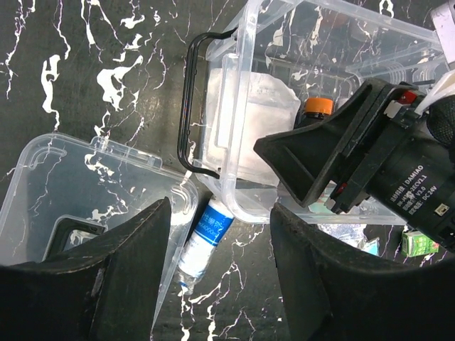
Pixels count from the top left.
Q1. Determine whether the gripper fingers lie to the left or right of the orange cap near column 316, row 104 in image coordinates.
A1. left

Q2. Going by the photo, to move the orange cap near column 316, row 104 to where the white bottle near column 217, row 218 is, would you go right or left?
A2. left

Q3. Which way, up or down in the image, would the orange cap near column 316, row 104 have to slide to end up at the white bottle near column 217, row 218?
A3. down

